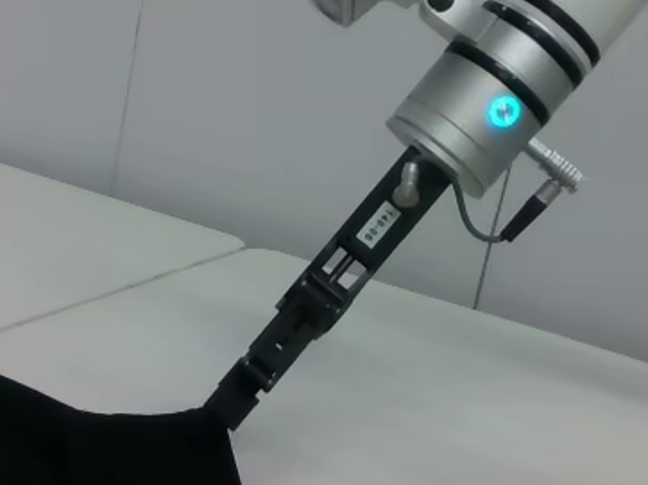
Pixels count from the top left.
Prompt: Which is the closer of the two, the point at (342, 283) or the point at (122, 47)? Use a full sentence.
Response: Between the point at (342, 283) and the point at (122, 47), the one closer to the camera is the point at (342, 283).

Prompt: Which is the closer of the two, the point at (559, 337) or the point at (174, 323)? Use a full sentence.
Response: Between the point at (559, 337) and the point at (174, 323), the one closer to the camera is the point at (174, 323).

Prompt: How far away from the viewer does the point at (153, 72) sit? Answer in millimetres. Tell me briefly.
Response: The point at (153, 72) is at a depth of 1006 millimeters.

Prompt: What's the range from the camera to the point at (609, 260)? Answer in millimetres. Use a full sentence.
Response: The camera sees the point at (609, 260) at a depth of 910 millimeters.

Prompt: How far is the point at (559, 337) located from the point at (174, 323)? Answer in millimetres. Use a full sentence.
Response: Between the point at (559, 337) and the point at (174, 323), the distance is 334 millimeters.

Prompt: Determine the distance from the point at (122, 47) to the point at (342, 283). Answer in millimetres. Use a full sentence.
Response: The actual distance between the point at (122, 47) and the point at (342, 283) is close to 589 millimeters.

